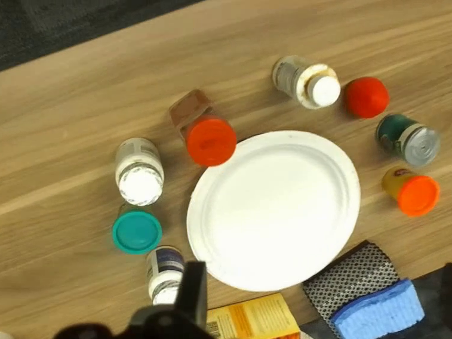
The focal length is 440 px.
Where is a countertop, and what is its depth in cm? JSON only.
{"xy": [7, 148], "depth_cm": 44.3}
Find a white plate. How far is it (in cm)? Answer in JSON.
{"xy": [277, 214], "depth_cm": 55.0}
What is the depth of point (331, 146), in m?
0.500
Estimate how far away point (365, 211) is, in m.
0.581
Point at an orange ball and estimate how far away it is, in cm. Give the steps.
Pixel: (367, 97)
Opposite edges: (366, 77), (366, 118)
Span in the image = 118 − 77 = 41 px
Real span ≈ 4.3 cm
Distance = focal length × real span / span in the image = 440 × 4.3 / 41 = 46.1 cm
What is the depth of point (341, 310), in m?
0.549
